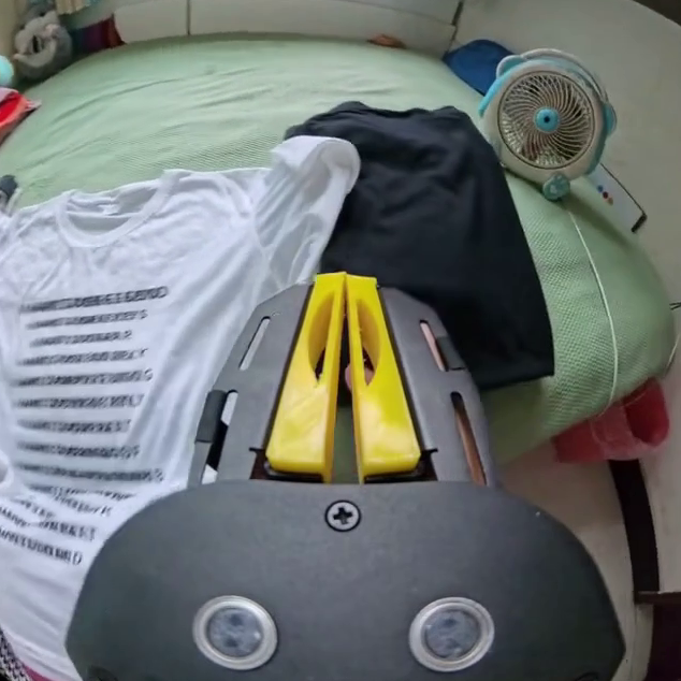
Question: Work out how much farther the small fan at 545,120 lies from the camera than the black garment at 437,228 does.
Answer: Approximately 155 mm.

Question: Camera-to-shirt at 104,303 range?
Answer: Approximately 321 mm.

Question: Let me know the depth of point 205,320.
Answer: Approximately 324 mm.

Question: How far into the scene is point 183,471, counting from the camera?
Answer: Approximately 271 mm.

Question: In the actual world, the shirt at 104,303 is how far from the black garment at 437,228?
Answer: Approximately 411 mm.

